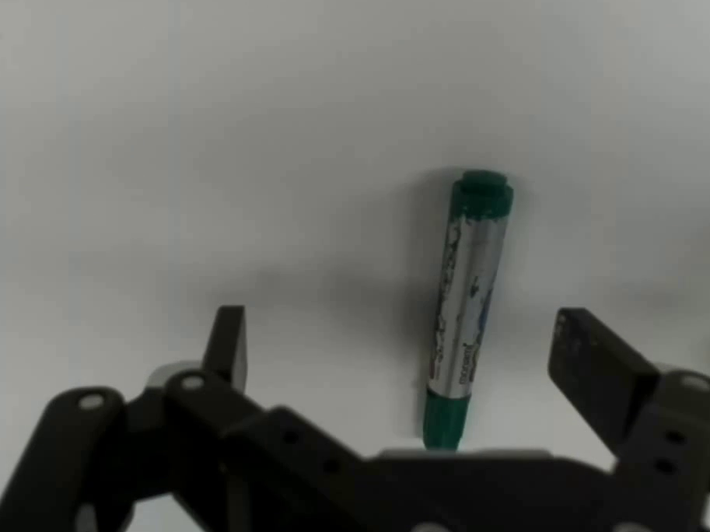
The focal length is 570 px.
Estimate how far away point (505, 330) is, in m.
0.23
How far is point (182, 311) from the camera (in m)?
0.23
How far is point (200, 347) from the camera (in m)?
0.23
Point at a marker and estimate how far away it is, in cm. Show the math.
Position in the image: (466, 305)
Opposite edges: (438, 306), (488, 314)
Span in the image = sqrt((488 - 438)**2 + (314 - 306)**2) = 51 px
True span ~ 1.8 cm
Distance from the camera = focal length * true span / span in the image = 570 * 1.8 / 51 = 20.1 cm
